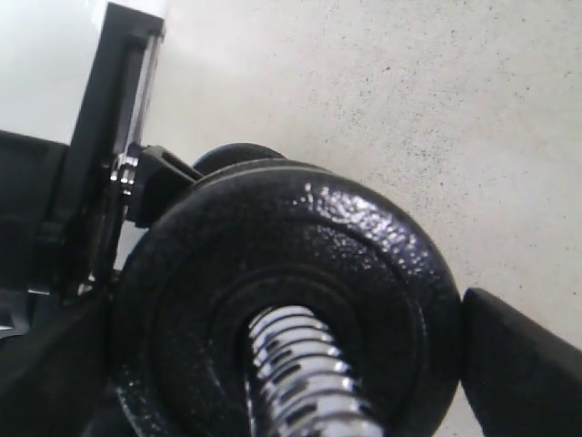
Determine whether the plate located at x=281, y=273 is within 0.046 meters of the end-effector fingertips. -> Yes.
